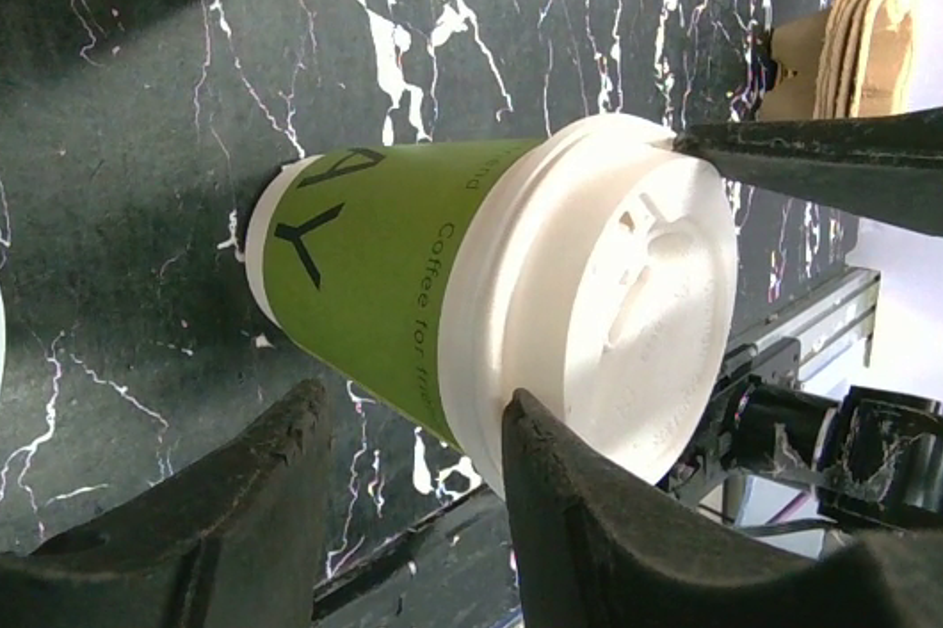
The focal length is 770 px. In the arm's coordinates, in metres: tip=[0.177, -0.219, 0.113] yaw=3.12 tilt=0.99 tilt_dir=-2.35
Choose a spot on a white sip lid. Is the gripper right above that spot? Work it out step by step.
White sip lid: pixel (593, 280)
Where the gripper would land: (158, 313)
Offset right in the image ≈ 0.024 m
Offset up in the image ≈ 0.023 m
Image right, in the arm's axes = (cos(yaw), sin(yaw)) = (cos(3.12), sin(3.12)) = (-1.000, 0.022)
Image up, in the arm's axes = (-sin(yaw), cos(yaw)) = (-0.022, -1.000)
Move = offset right × image right + offset up × image up = 0.024 × (-1.000, 0.022) + 0.023 × (-0.022, -1.000) = (-0.025, -0.022) m
Goal = tip + move = (0.177, -0.219) + (-0.025, -0.022) = (0.152, -0.241) m
Distance to move = √((-0.025)² + (-0.022)²) = 0.033 m
Lined up (within 0.02 m)? 0.033 ≥ 0.02, so no
